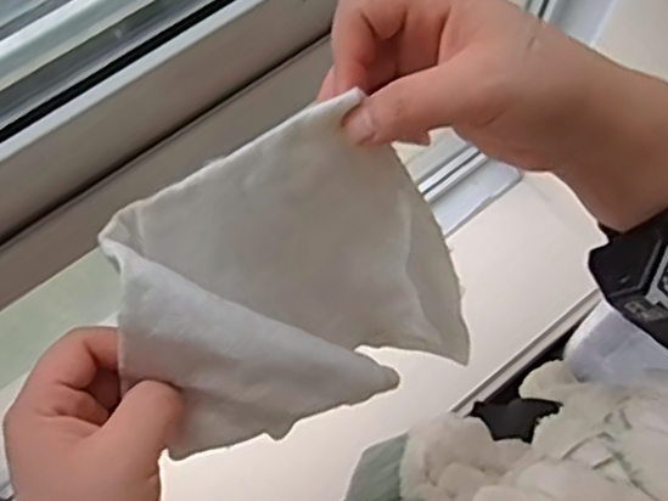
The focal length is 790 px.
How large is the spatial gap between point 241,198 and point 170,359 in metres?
0.07

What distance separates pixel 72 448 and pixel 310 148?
0.15 meters

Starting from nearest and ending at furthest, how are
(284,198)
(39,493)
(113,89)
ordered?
(39,493)
(284,198)
(113,89)

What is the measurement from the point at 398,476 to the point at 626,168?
274 mm

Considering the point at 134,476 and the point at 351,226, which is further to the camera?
the point at 351,226

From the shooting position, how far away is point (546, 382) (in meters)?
0.53

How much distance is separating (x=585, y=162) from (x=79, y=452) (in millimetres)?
235

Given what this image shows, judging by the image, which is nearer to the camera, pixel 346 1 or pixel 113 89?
pixel 346 1

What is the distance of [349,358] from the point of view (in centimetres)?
37.2

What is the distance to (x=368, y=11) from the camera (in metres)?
0.31

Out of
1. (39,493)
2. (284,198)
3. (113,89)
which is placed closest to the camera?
(39,493)

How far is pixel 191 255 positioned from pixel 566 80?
0.573ft

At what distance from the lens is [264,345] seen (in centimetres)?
34.3

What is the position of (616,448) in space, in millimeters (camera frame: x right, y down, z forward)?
(108, 76, 309)

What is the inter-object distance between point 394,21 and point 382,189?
70 millimetres

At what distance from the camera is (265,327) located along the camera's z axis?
0.35 m

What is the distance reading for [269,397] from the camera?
34.8 cm

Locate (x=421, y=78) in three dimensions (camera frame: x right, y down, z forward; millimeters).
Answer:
(33, -65, 299)

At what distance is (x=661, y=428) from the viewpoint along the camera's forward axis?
0.988 ft

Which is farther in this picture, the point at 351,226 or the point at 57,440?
the point at 351,226

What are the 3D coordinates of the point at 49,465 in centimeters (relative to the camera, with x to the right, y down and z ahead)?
(-11.0, 8.3, 29.8)

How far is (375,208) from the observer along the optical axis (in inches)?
13.49

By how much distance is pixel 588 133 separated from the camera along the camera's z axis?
31.8cm
